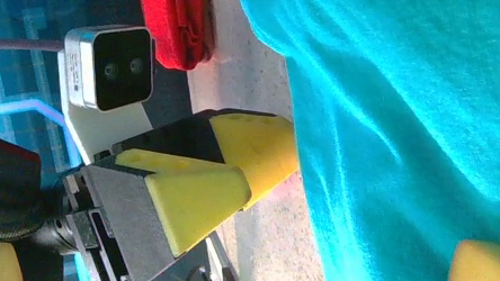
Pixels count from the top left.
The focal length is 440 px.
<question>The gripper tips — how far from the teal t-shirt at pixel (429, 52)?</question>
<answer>2.3 inches</answer>
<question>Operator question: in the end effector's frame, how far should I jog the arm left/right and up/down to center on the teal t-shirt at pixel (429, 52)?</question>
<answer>1.5 inches right / 1.7 inches up</answer>
